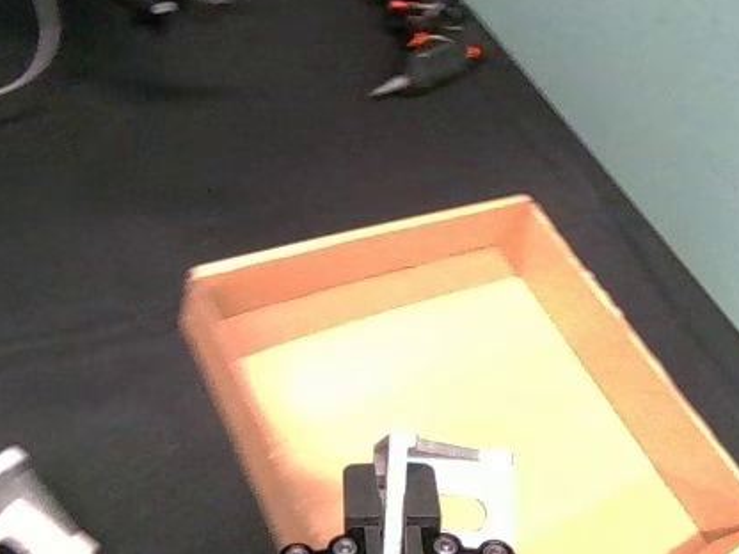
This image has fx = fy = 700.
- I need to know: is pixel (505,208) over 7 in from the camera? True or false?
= True.
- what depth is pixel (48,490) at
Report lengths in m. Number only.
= 0.255
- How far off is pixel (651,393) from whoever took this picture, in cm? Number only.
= 36.1
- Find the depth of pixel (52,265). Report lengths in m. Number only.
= 0.308
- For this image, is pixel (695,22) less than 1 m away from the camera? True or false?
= True.
